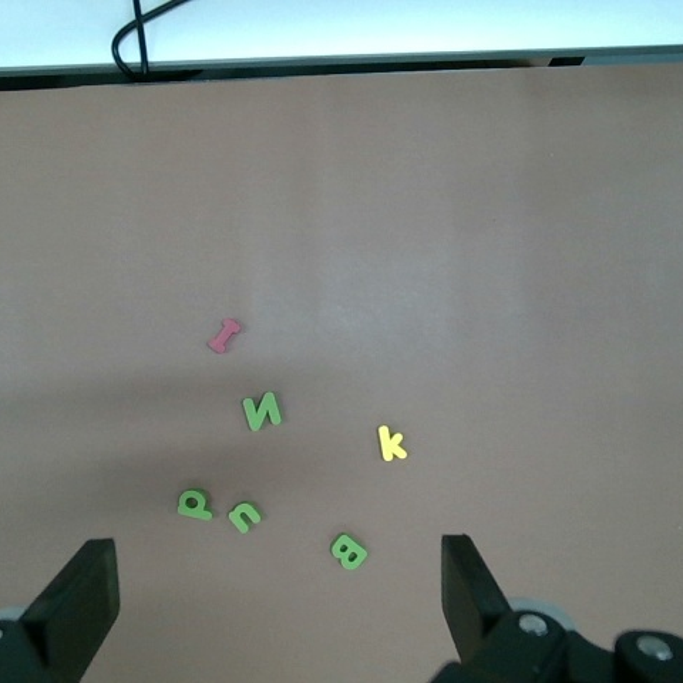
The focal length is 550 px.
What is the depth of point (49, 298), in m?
0.508
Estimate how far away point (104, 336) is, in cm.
51.0
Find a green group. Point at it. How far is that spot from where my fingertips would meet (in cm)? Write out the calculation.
Where the fingertips would meet: at (281, 544), depth: about 16.4 cm
Green group: at (265, 413), depth: about 51.4 cm
Ahead = object depth - fingertip depth = 51.4 - 16.4 = 35.0 cm
Right of the fingertips: about -3.8 cm
Down from the fingertips: about 0.5 cm
Distance = sqrt(ahead^2 + right^2 + down^2) = sqrt(35.0^2 + (-3.8)^2 + 0.5^2) = 35.2 cm
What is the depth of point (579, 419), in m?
0.531
